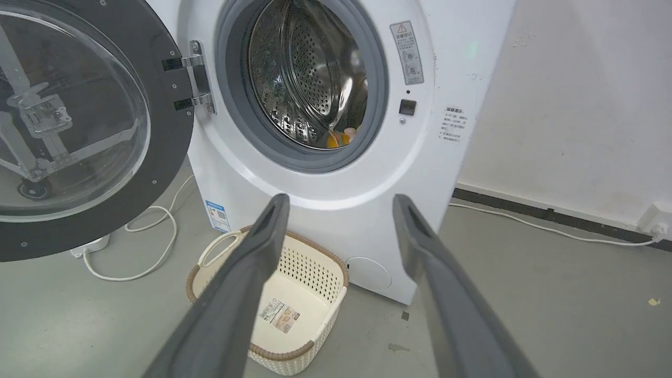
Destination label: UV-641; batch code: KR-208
From where this photo was taken, how far away is the surface at <416, 188> (millimeters)? Answer: roughly 430 millimeters
At what distance from the camera does the door near <158, 158> appear (millimeters)? Answer: roughly 489 millimeters
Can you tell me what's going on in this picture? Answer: Gripper fingers point toward a white front-loading washing machine with its round door open and a cream basket on the grey floor in front of it.
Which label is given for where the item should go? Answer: UV-641
Say the depth of the machine near <336, 184>. (in millimeters) Answer: roughly 520 millimeters
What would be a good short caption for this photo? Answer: A gripper's view of an open front-loading washer and a laundry basket.
How much extra distance from the camera does the surface at <177, 229> have compared with the surface at <180, 159> (millimeters)? Answer: roughly 307 millimeters
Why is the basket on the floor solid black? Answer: The basket isn't black; it's cream-coloured with a brown rim.
